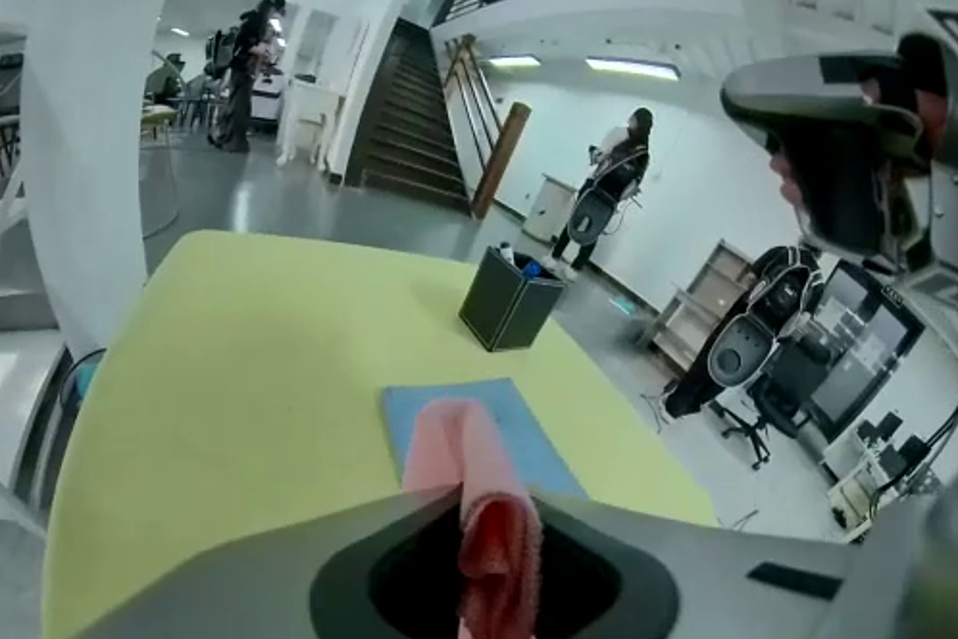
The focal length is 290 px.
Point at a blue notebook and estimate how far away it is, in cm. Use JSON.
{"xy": [537, 462], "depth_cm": 25.6}
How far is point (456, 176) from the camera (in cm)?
313.0
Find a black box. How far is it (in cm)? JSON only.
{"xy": [506, 305], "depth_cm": 36.0}
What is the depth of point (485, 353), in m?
0.390
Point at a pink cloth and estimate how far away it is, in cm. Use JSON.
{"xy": [454, 445], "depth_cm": 11.2}
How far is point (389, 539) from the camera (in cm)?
6.4
